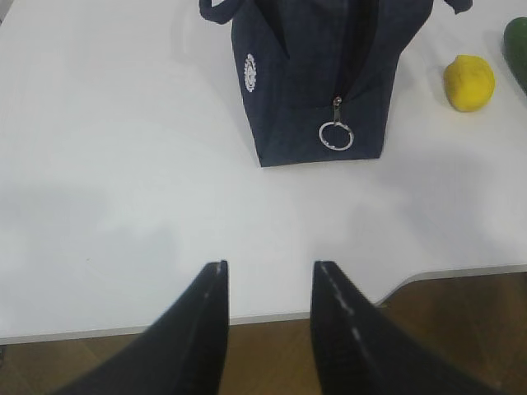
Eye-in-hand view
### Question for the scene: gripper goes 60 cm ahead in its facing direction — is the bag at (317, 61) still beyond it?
No.

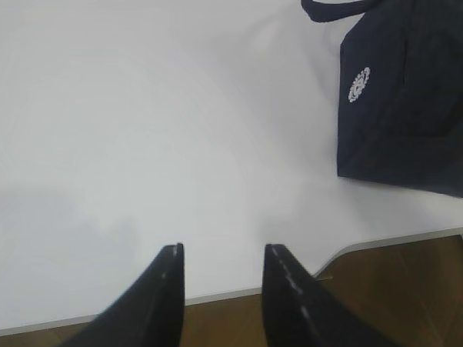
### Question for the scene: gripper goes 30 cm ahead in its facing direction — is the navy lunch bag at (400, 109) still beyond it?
No.

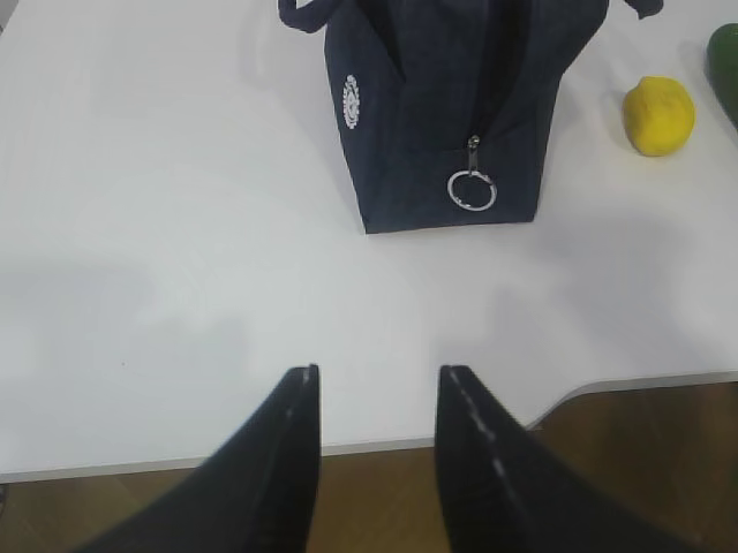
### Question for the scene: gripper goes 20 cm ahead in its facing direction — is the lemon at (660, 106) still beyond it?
Yes.

